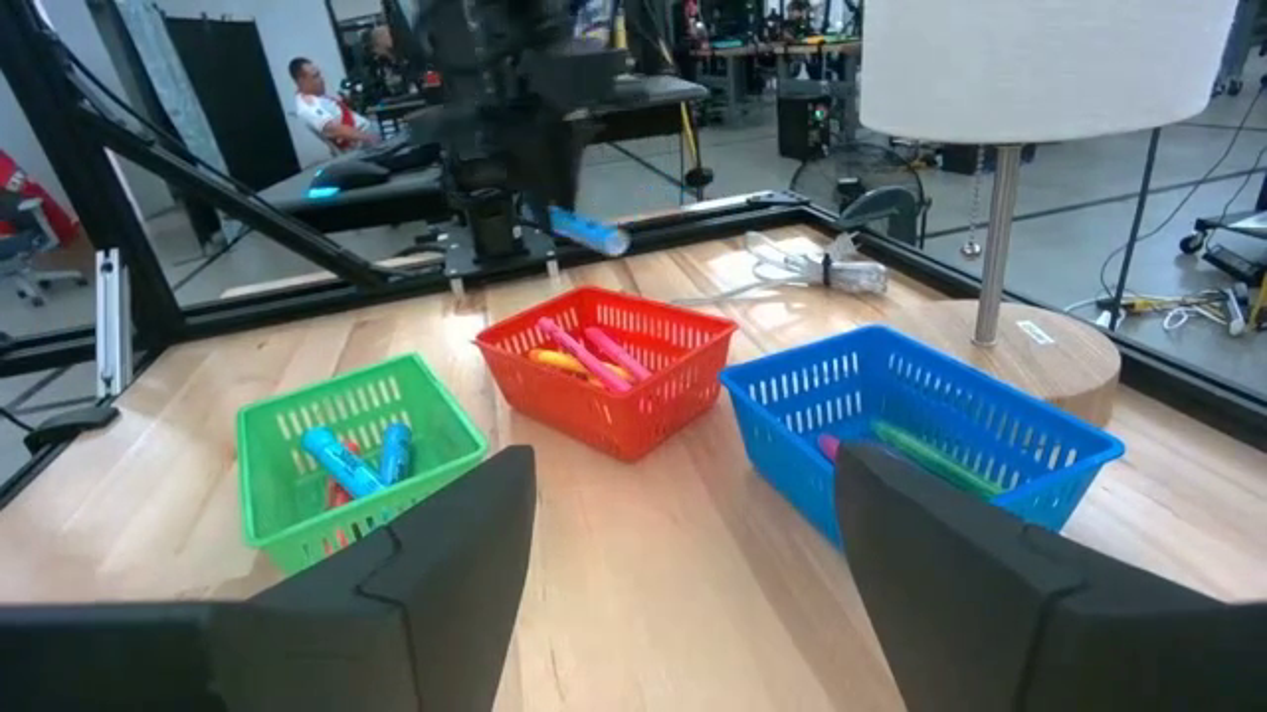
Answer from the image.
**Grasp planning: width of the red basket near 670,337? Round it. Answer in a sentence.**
I'd say 17 cm.

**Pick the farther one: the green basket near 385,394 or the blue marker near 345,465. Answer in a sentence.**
The green basket, it's more distant.

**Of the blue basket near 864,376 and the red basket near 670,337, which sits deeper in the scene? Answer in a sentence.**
It would be the red basket.

